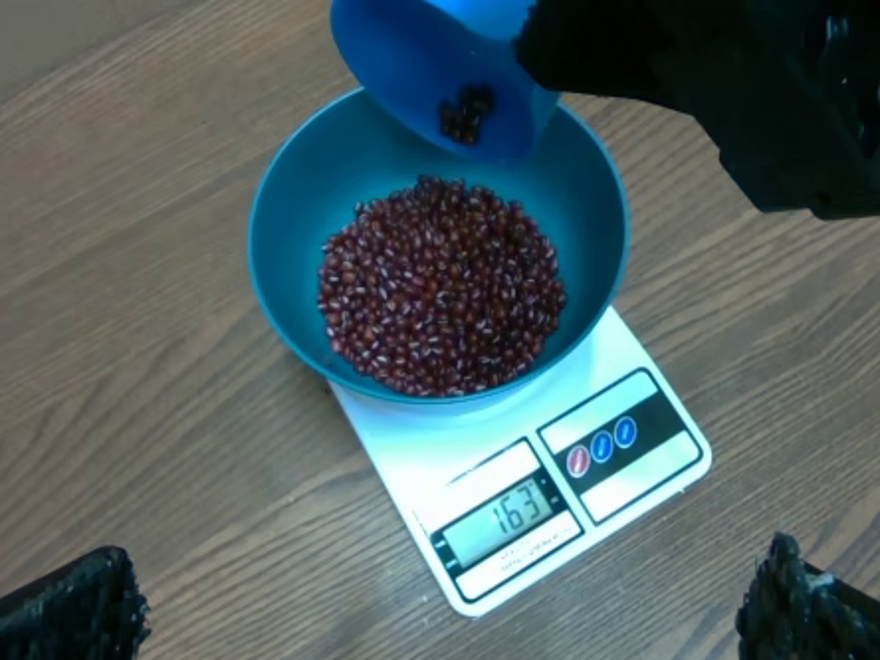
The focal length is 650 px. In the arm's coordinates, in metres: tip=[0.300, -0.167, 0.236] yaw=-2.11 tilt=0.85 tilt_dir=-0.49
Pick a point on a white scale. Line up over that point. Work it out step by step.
White scale: at (524, 472)
Where the gripper would land: (476, 611)
Gap right in the image ≈ 0.025 m
Gap up in the image ≈ 0.065 m
Image right, in the arm's axes = (cos(yaw), sin(yaw)) = (cos(-2.11), sin(-2.11)) = (-0.513, -0.858)
Image up, in the arm's axes = (-sin(yaw), cos(yaw)) = (0.858, -0.513)
Move = gap right · image right + gap up · image up = 0.025 · (-0.513, -0.858) + 0.065 · (0.858, -0.513) = (0.043, -0.055) m
Target = tip + move = (0.300, -0.167) + (0.043, -0.055) = (0.343, -0.222) m
Distance to move = √(0.043² + (-0.055)²) = 0.070 m
Already lined up (within 0.02 m)? 0.070 ≥ 0.02, so no
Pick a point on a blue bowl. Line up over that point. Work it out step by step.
Blue bowl: at (353, 157)
Where the gripper would land: (476, 611)
Gap right in the image ≈ -0.059 m
Gap up in the image ≈ 0.214 m
Image right, in the arm's axes = (cos(yaw), sin(yaw)) = (cos(-2.11), sin(-2.11)) = (-0.513, -0.858)
Image up, in the arm's axes = (-sin(yaw), cos(yaw)) = (0.858, -0.513)
Move = gap right · image right + gap up · image up = -0.059 · (-0.513, -0.858) + 0.214 · (0.858, -0.513) = (0.214, -0.059) m
Target = tip + move = (0.300, -0.167) + (0.214, -0.059) = (0.514, -0.226) m
Distance to move = √(0.214² + (-0.059)²) = 0.222 m
Already lined up (within 0.02 m)? 0.222 ≥ 0.02, so no
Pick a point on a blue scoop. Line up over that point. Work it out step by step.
Blue scoop: at (423, 48)
Where the gripper would land: (476, 611)
Gap right in the image ≈ -0.014 m
Gap up in the image ≈ 0.187 m
Image right, in the arm's axes = (cos(yaw), sin(yaw)) = (cos(-2.11), sin(-2.11)) = (-0.513, -0.858)
Image up, in the arm's axes = (-sin(yaw), cos(yaw)) = (0.858, -0.513)
Move = gap right · image right + gap up · image up = -0.014 · (-0.513, -0.858) + 0.187 · (0.858, -0.513) = (0.168, -0.084) m
Target = tip + move = (0.300, -0.167) + (0.168, -0.084) = (0.468, -0.251) m
Distance to move = √(0.168² + (-0.084)²) = 0.188 m
Already lined up (within 0.02 m)? 0.188 ≥ 0.02, so no
